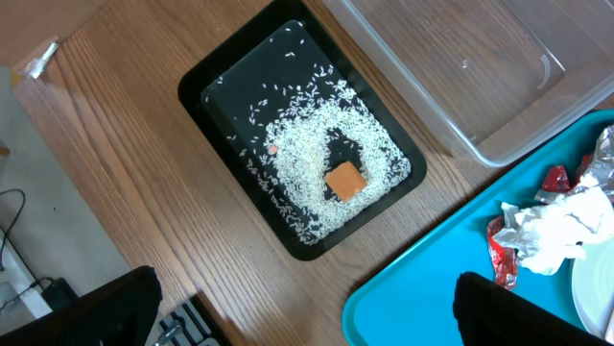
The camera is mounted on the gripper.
### Could you work out the distance between the orange cube at (x=344, y=180) and point (x=474, y=149)?
A) 14.0 cm
B) 6.4 cm
A)

### how far away is point (x=59, y=312) from point (x=186, y=155)
A) 73.3 cm
B) 18.9 cm
C) 37.3 cm
D) 9.6 cm
C)

### Give the 3D distance separating point (x=282, y=256) and point (x=546, y=305).
A) 61.0 cm
B) 31.6 cm
B)

### Distance of the orange cube at (x=344, y=180) from the lens?
A) 67.0 cm
B) 36.4 cm
B)

### In three-dimensional space, how far apart are point (x=237, y=321) and point (x=494, y=297)?
A) 39.5 cm
B) 80.1 cm
C) 19.5 cm
D) 162.2 cm
A)

### Looking at this photo, what's the depth of point (x=494, y=297)?
A) 7.7 cm
B) 1.8 cm
C) 3.7 cm
A)

### What's the z-distance of point (x=474, y=149) from the camera?
A) 27.8 cm
B) 58.4 cm
A)

